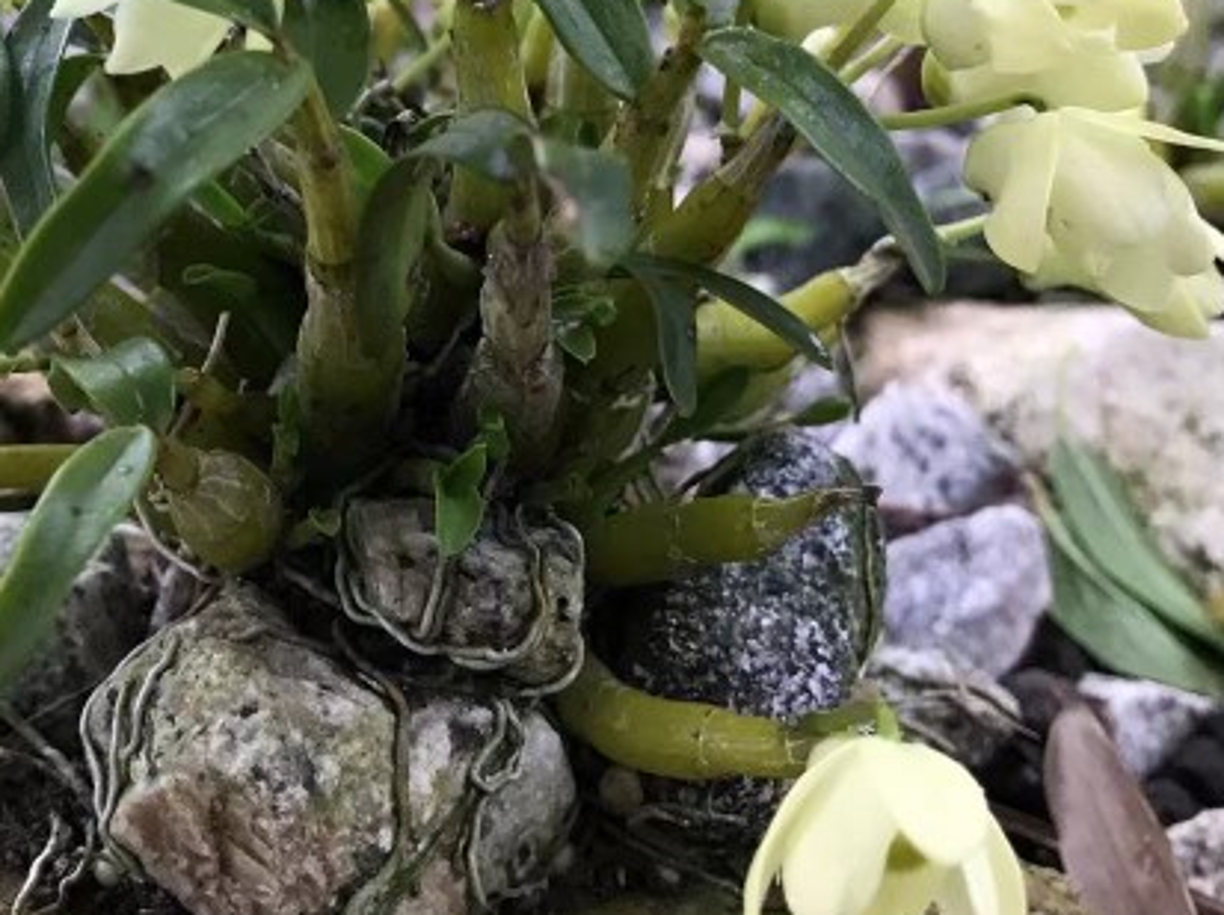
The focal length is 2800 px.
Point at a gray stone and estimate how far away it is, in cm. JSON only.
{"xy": [315, 786], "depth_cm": 36.5}
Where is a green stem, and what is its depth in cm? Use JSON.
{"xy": [694, 732], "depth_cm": 37.8}
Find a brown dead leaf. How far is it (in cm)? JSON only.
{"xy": [1127, 860], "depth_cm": 41.5}
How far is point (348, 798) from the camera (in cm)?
36.6
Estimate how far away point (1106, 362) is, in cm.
54.2
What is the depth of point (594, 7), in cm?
34.8
